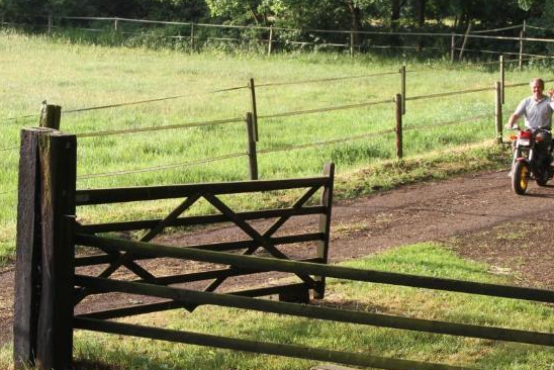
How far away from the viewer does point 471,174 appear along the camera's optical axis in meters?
15.9

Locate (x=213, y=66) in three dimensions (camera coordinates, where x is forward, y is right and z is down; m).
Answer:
(34.36, -2.18, -4.10)

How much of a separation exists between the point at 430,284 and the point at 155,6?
44253 millimetres

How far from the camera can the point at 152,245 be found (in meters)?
6.27

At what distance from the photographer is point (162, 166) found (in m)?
15.0

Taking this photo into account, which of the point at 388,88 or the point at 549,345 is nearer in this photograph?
the point at 549,345

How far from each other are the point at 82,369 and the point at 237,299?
1.25 m

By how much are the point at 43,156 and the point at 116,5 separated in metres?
44.7

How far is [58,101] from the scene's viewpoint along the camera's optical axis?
76.8 ft

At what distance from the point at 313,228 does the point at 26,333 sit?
570 cm

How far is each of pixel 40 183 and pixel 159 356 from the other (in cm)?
153

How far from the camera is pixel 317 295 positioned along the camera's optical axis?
876 cm

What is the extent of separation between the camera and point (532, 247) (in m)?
11.4

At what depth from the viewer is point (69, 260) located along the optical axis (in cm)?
636

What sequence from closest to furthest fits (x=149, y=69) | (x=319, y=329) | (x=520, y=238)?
(x=319, y=329)
(x=520, y=238)
(x=149, y=69)

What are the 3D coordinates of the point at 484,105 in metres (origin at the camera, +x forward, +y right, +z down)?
(22.29, 4.67, -1.78)

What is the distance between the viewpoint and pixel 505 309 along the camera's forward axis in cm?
873

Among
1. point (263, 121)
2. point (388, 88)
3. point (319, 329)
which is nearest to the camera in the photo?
point (319, 329)

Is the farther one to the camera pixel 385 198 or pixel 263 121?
pixel 263 121

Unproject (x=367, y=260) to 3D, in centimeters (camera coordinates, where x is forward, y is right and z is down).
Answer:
(1037, 94, 78)

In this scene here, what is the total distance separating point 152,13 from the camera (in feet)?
158

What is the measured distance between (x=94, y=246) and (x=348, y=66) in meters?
28.4

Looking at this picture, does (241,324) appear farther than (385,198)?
No
